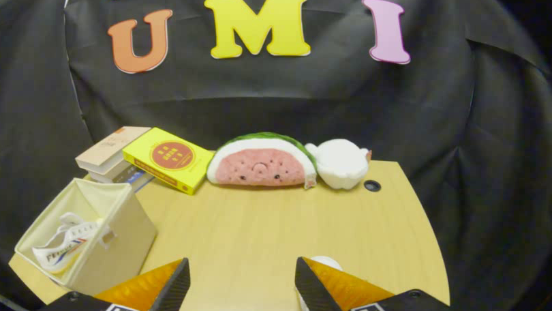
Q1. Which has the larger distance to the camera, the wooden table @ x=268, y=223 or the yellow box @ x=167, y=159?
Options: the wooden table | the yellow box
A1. the yellow box

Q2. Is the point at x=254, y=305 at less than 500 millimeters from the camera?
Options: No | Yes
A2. Yes

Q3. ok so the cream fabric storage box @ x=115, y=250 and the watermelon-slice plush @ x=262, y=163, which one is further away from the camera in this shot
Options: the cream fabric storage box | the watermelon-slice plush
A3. the watermelon-slice plush

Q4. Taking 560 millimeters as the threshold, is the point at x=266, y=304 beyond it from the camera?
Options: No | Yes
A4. No

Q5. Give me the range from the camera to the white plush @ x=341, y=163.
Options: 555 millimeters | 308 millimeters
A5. 555 millimeters

